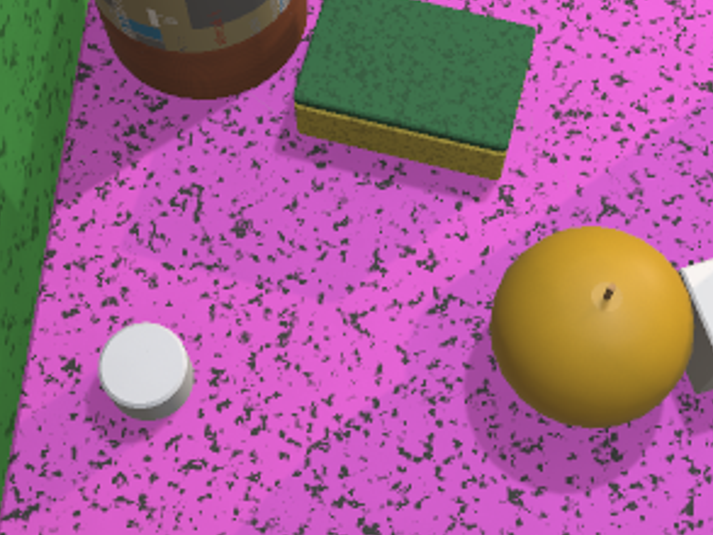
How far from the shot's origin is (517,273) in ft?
1.482

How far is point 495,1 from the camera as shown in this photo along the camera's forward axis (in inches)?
21.68

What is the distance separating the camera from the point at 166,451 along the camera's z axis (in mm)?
484

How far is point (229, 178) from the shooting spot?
1.714 feet

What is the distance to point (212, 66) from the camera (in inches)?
20.07

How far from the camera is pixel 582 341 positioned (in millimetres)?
429

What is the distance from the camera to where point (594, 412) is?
0.440m

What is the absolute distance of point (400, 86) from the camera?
499 millimetres

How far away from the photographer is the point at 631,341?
0.429 meters
